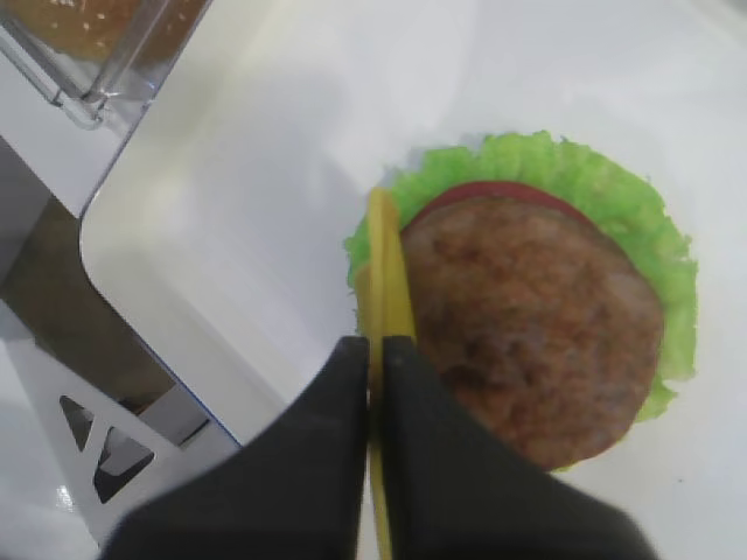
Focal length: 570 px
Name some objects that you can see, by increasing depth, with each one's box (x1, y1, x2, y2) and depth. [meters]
1. brown burger patty: [403, 198, 663, 469], 0.175 m
2. red tomato slice: [405, 181, 594, 230], 0.181 m
3. green lettuce leaf: [344, 132, 698, 421], 0.181 m
4. brown burger bun: [0, 0, 205, 63], 0.215 m
5. clear plastic container: [0, 0, 209, 127], 0.222 m

